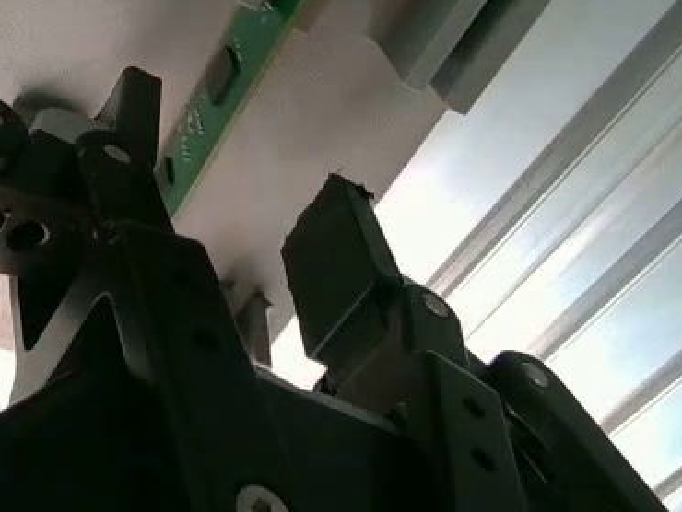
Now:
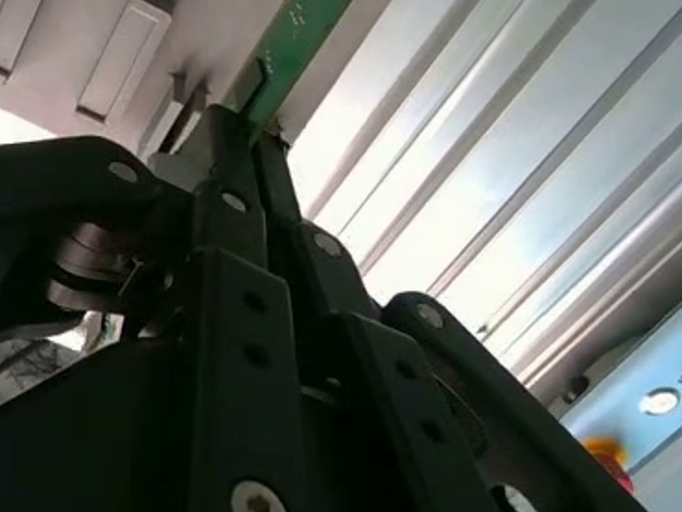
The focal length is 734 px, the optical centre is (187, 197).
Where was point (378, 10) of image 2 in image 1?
[424, 126]
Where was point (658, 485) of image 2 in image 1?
out of view
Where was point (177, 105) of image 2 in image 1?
hidden
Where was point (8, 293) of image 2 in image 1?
on the gripper
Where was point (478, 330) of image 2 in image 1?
out of view
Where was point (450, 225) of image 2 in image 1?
hidden
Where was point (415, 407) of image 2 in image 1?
on the gripper
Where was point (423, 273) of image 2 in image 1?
hidden
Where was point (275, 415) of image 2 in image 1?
on the gripper
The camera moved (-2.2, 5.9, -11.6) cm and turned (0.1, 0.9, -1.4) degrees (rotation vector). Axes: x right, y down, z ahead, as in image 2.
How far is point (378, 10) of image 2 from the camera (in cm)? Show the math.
In image 1: (424, 126)
Lens distortion: small
Corrected for the turn = (424, 126) rotated by (-0.1, -0.9, 1.4) degrees = (413, 133)
Shift in y = 133 - 10 = 123 px
Pixels from centre = 133 - 197 = -64 px
Depth = (focal length × move down - pixels from centre × move ahead) / shift = (734 × 5.9 - (-64) × (-11.6)) / 123 = (4330.6 - 742.4) / 123 = 3588.2 / 123 = 29.2 cm
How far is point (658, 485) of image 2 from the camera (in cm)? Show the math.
In image 1: out of view, so can't triangulate
Depth by eye ≈ 38.9 cm
